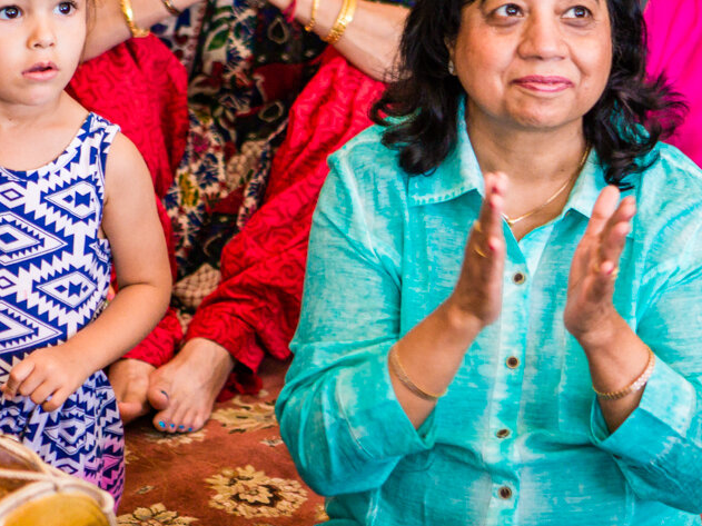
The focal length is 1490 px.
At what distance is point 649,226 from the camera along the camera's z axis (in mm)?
1562

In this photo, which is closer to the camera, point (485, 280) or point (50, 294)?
point (485, 280)

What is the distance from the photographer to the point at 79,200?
1874 mm

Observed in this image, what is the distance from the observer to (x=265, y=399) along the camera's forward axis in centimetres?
247

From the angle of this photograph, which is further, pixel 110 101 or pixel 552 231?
pixel 110 101

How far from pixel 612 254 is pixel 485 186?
295mm

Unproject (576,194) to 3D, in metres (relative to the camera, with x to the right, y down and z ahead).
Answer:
(0.24, -0.07, 1.55)

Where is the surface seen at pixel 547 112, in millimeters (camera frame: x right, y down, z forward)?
(198, -151, 1493)

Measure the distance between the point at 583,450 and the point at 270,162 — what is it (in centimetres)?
122

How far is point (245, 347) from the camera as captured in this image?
8.07ft

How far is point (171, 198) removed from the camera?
105 inches

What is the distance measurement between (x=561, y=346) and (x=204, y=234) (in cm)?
121

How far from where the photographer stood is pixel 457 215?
1.59m

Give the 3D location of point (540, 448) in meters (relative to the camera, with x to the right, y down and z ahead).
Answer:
(0.20, 0.19, 1.55)

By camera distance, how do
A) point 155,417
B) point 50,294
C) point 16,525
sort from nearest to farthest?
point 16,525 < point 50,294 < point 155,417

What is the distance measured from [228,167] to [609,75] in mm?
1230

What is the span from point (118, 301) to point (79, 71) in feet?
2.58

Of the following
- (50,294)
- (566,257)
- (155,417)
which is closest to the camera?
(566,257)

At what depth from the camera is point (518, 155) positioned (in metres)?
1.59

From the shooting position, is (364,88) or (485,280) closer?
(485,280)

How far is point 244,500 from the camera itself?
216cm

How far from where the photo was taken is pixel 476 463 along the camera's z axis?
155 cm

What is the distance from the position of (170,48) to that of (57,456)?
1.02 meters
